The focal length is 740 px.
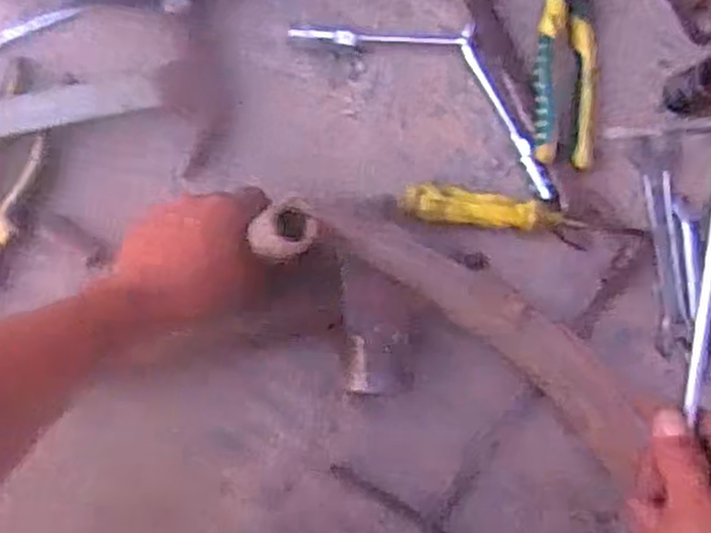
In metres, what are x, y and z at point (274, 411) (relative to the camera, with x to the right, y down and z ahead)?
(-0.064, 0.113, 0.561)

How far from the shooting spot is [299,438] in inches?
22.07

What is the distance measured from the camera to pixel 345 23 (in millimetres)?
572

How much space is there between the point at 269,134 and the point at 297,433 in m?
0.23

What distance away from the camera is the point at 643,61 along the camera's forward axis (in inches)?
23.74

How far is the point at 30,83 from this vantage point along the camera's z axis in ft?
1.77

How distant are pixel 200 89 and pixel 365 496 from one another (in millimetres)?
335

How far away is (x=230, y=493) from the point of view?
22.09 inches

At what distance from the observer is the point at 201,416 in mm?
563

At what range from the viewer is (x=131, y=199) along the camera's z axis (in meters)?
0.55

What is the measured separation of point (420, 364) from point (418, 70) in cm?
22.7

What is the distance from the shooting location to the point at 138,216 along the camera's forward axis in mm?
549

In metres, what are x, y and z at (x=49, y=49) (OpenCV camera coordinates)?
(-0.232, -0.163, 0.551)

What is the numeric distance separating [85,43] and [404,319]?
31.8 centimetres

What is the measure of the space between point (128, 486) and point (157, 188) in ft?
0.76

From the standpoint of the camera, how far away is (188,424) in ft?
1.84

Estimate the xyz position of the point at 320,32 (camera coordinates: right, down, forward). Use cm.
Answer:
(-2.8, -17.8, 56.9)

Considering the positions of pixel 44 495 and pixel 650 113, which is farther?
pixel 650 113

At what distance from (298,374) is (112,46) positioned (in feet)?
0.93
